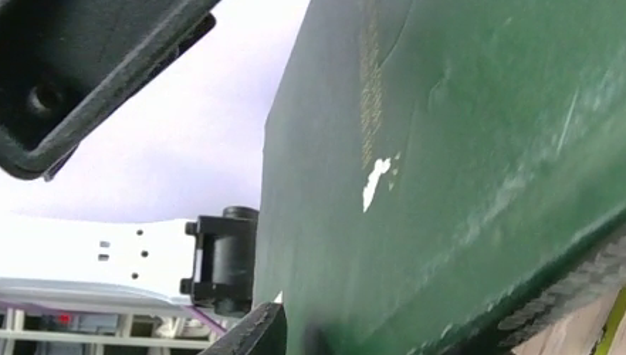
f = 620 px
point <105, 212> depth value - 83.1 cm
estimated depth of point <9, 288> - 48.2 cm
camera distance difference point <135, 193> vs point <34, 155> - 69.6 cm
